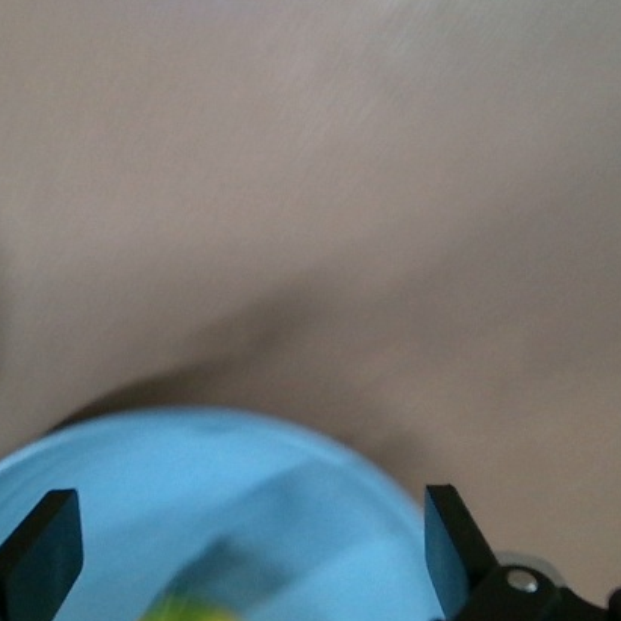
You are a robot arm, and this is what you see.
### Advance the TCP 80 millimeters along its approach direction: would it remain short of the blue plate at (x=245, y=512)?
No.

